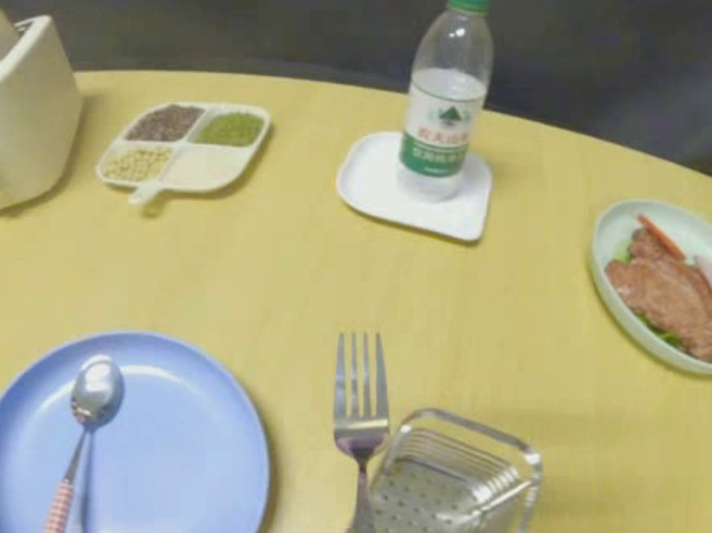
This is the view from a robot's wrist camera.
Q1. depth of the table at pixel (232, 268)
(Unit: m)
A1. ~0.441 meters

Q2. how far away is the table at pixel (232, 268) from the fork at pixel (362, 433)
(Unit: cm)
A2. ~28.1 centimeters

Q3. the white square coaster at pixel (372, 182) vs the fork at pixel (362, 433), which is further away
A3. the white square coaster

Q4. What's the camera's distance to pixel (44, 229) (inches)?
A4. ~18.4 inches

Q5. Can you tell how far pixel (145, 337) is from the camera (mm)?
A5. ~355 millimeters

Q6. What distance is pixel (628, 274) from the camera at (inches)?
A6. ~16.4 inches

